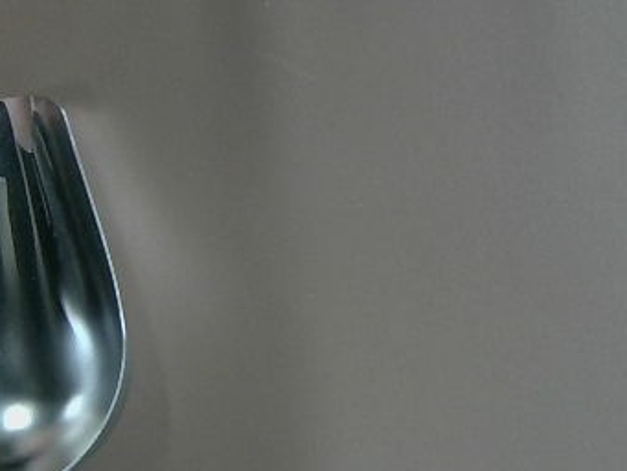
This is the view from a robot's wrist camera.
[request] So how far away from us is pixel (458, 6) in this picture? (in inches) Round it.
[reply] 13
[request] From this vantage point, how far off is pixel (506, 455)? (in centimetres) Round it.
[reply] 33
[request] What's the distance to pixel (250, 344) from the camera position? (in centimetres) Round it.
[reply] 34
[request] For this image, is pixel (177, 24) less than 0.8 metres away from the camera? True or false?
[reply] True
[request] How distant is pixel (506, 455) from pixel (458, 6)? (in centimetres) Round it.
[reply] 17
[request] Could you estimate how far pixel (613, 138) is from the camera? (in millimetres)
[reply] 318
